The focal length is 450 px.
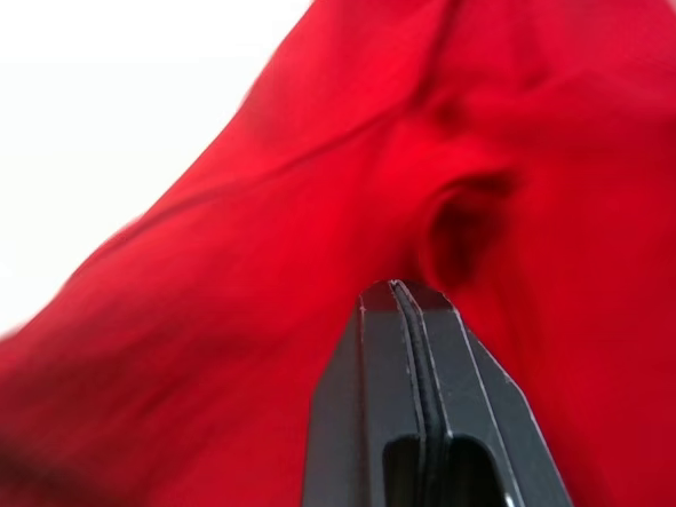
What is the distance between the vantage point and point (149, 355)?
0.09m

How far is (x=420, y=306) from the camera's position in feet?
0.25

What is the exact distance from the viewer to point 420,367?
0.06 meters

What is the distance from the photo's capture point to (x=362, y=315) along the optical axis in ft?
0.24

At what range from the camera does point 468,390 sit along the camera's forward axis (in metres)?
0.06

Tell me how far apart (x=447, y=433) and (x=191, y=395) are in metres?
0.05

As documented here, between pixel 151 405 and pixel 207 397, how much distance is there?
1.1 cm

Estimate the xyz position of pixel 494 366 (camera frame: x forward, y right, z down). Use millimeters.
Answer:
(66, 23, 17)

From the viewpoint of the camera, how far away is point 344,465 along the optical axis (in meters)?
0.05

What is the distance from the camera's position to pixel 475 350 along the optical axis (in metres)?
0.07

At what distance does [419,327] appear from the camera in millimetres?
71

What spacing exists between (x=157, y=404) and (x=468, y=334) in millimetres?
59

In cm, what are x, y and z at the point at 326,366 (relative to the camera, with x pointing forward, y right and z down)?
(6.9, -0.2, 1.7)

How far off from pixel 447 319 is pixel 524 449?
0.02 meters

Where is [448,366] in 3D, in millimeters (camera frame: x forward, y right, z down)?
(64, 16, 16)

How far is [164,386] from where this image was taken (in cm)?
8.6

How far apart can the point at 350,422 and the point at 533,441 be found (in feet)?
0.08
